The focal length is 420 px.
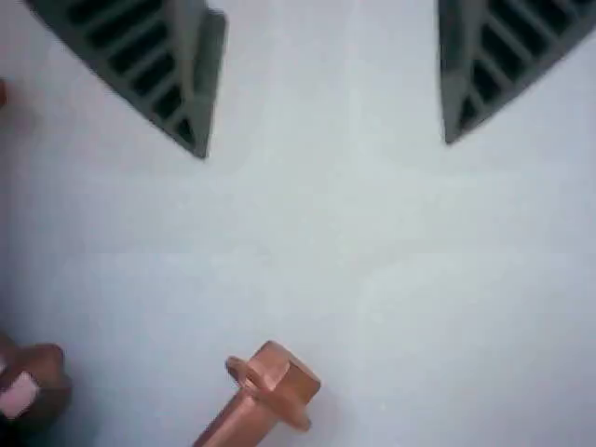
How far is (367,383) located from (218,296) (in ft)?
0.307

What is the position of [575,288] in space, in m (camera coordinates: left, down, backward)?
(-0.142, 0.034, -0.209)

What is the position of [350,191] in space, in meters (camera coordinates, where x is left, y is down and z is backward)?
(-0.029, -0.012, -0.196)

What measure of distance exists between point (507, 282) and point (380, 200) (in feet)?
0.251

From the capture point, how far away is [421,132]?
18.7 cm

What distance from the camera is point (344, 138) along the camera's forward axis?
188mm

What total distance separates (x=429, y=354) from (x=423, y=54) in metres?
0.148

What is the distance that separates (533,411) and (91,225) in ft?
0.818

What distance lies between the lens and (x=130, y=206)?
0.198m

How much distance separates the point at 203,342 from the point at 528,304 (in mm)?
165

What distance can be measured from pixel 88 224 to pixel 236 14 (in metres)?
0.116

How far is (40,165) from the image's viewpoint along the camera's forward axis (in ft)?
0.628

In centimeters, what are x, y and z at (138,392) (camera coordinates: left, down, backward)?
(8.1, 9.5, -23.1)

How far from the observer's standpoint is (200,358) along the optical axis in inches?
8.82

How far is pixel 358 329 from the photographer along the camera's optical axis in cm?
21.9

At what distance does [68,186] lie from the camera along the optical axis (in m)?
0.195

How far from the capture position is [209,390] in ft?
0.756

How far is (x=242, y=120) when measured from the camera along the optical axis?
0.611 feet
